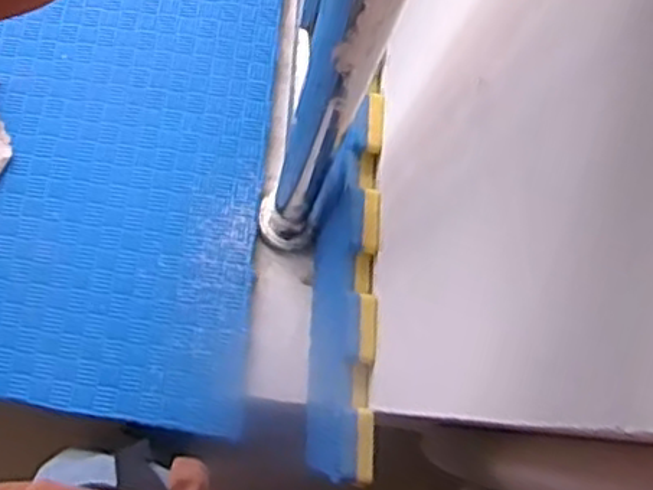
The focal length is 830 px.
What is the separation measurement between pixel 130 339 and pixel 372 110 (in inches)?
12.92

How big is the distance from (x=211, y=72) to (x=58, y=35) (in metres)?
0.176

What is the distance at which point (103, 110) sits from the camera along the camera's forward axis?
0.843 meters

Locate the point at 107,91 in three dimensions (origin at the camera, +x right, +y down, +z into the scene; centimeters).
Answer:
(-23.1, -16.1, 84.9)

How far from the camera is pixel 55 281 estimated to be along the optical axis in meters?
0.795

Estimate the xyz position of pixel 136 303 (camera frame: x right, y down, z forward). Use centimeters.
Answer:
(-18.4, 5.7, 80.3)

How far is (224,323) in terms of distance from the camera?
2.668 feet

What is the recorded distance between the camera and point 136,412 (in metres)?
0.789

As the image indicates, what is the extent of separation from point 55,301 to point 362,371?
33.3 cm

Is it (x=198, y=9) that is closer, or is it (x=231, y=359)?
(x=231, y=359)

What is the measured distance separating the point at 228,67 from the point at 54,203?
0.234 meters

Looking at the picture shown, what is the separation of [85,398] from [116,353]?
0.049 m

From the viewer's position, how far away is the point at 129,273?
0.810 m

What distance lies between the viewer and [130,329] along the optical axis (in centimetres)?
79.6

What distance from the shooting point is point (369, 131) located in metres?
0.649

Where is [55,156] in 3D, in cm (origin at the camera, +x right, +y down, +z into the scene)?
(-27.8, -8.8, 82.5)

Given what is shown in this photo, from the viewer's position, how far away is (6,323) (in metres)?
0.774

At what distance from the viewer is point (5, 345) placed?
77.0 centimetres

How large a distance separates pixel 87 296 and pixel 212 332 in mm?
126
